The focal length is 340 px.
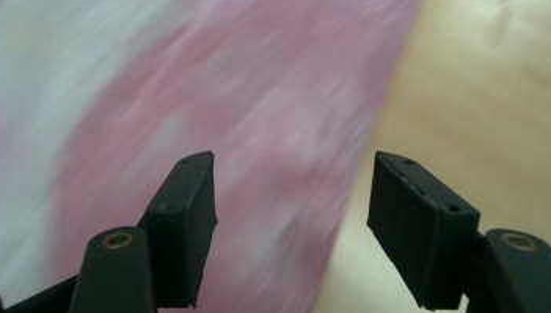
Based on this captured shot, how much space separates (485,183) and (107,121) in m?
0.178

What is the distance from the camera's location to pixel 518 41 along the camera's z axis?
19.1 centimetres

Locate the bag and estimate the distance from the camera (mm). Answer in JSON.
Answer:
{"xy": [190, 71], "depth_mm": 171}

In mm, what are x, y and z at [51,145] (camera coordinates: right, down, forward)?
(-103, -5, 152)

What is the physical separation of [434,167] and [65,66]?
186mm

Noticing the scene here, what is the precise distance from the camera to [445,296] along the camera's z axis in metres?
0.074

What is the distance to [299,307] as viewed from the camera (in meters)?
0.135

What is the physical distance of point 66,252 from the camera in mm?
136

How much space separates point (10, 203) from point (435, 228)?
0.529 feet

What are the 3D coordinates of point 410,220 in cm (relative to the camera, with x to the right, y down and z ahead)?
(3.2, 1.5, 8.1)

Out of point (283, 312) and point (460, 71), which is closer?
point (283, 312)

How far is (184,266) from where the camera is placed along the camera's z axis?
7.0 centimetres

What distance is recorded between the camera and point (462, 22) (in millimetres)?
194

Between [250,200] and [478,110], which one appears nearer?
[250,200]

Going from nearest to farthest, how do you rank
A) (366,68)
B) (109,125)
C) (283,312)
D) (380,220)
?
(380,220) < (283,312) < (109,125) < (366,68)

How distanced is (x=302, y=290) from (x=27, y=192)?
0.409 ft

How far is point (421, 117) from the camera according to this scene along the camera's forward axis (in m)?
0.170

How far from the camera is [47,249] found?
0.135 m
